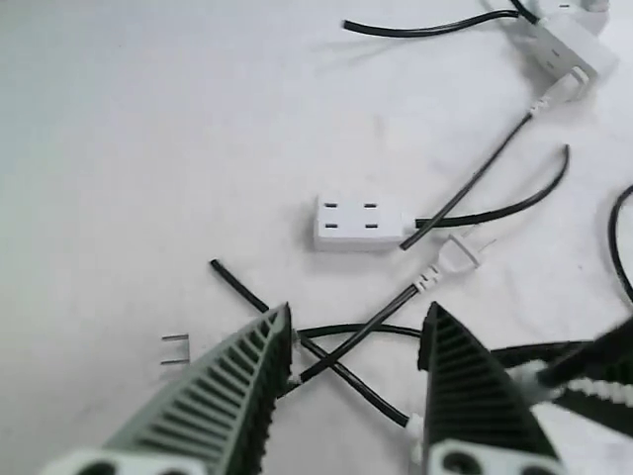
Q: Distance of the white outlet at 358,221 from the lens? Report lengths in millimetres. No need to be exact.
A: 254
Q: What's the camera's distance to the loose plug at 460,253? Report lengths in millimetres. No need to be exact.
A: 260
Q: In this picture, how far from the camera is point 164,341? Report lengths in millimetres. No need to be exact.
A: 246
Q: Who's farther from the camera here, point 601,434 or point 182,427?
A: point 601,434
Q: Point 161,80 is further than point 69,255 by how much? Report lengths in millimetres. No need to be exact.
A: 48
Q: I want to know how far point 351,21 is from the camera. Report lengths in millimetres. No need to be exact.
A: 330
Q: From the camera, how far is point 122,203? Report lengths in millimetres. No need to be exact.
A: 279
